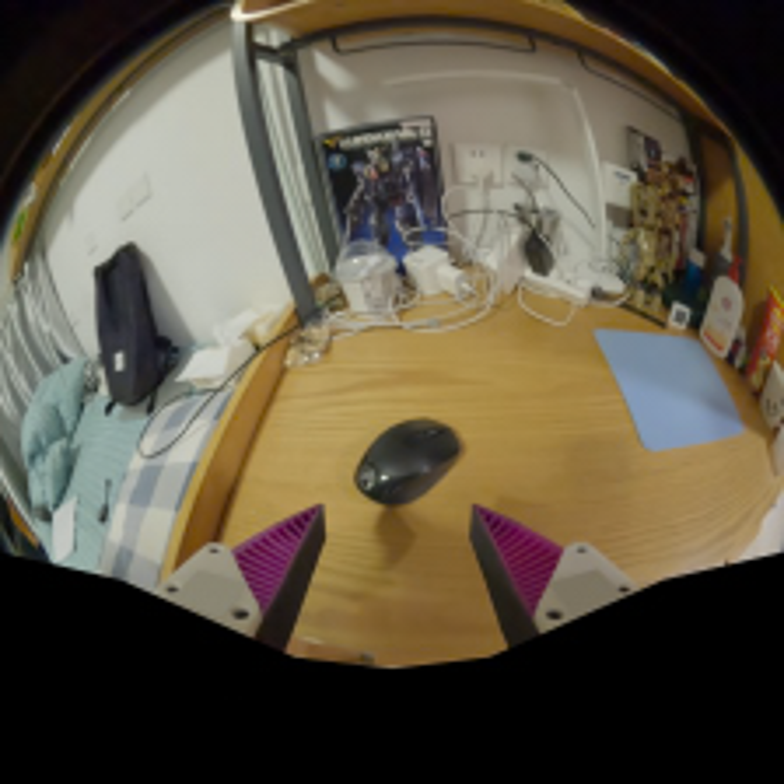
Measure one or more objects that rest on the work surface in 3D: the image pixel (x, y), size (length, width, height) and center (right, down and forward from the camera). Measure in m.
1. black computer mouse: [407, 460]; [0.091, 0.058, 0.036]; [0.016, 0.064, 0.266] m

